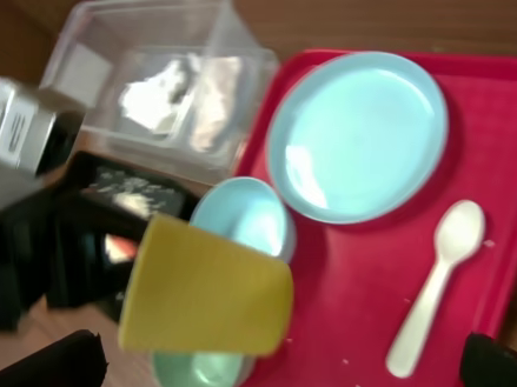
What forward advance puts the fingertips level with the spoon at x=461, y=229?
It's 214 mm.

In the image, to point at the red serving tray at x=324, y=382, up or down for the end effector?
Shift down.

In this wrist-cam shot, is the red serving tray at x=324, y=382 on the left or the right side of the fingers?
Confirmed: right.

